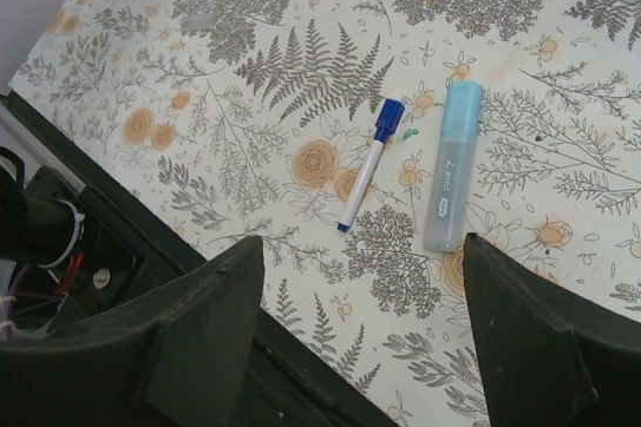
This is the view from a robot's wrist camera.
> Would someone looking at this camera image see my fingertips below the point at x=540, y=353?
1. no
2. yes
1
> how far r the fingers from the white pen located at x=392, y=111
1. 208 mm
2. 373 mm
1
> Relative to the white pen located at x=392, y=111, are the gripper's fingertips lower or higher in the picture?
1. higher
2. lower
2
